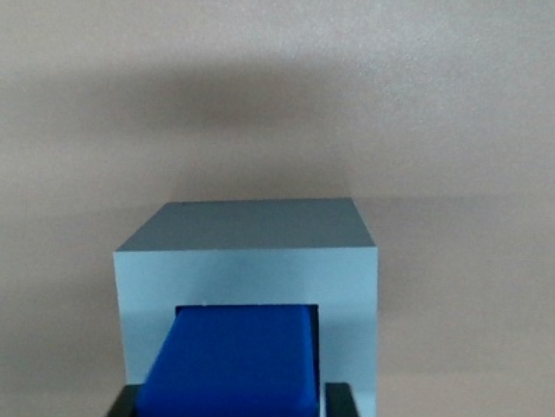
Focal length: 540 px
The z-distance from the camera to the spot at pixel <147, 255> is 7.4 in.
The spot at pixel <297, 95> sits 9.8 in from the camera.
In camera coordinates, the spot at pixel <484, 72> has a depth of 9.7 in.
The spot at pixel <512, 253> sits 10.4 in from the camera.
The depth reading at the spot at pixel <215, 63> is 9.8 in.
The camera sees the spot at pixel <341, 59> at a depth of 9.7 in.
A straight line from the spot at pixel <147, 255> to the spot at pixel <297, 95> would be 4.2 in long.
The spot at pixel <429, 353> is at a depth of 10.9 in.
